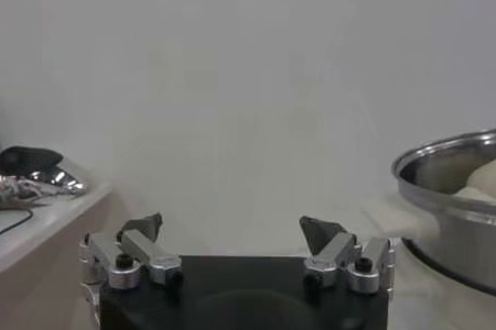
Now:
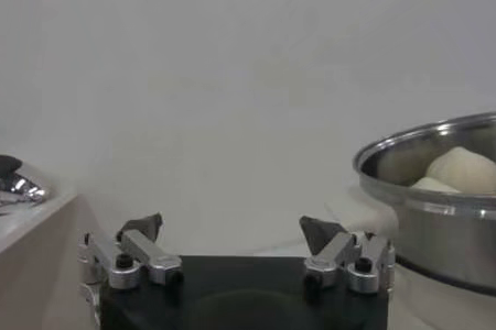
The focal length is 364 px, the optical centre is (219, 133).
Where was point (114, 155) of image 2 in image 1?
[149, 153]
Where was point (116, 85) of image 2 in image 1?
[153, 85]
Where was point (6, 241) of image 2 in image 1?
[49, 230]
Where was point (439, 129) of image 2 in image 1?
[482, 138]
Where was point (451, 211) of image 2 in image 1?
[495, 222]
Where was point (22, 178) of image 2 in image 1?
[62, 171]
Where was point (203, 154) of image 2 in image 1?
[236, 155]
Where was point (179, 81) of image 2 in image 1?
[214, 83]
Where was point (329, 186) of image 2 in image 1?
[361, 192]
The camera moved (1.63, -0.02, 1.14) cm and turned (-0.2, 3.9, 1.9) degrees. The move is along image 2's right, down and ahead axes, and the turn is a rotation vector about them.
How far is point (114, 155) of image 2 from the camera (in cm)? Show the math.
In image 1: (149, 153)
Lens distortion: small
With the camera's turn undone = (149, 153) rotated by (0.2, -3.9, -1.9) degrees = (124, 155)
Shift in x = 124 - 114 = 10 px
Pixels from centre = 124 - 219 = -95 px
Depth = (focal length * move right - pixels from centre * move ahead) / shift = (364 * 1.63 - (-95) * 1.14) / 10 = (593.32 - (-108.3)) / 10 = 701.62 / 10 = 70.2 cm
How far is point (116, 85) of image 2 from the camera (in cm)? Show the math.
In image 1: (153, 85)
Lens distortion: small
With the camera's turn undone = (153, 85) rotated by (0.2, -3.9, -1.9) degrees = (125, 86)
Shift in x = 125 - 116 = 9 px, too small to triangulate
Depth ≈ 68.1 cm
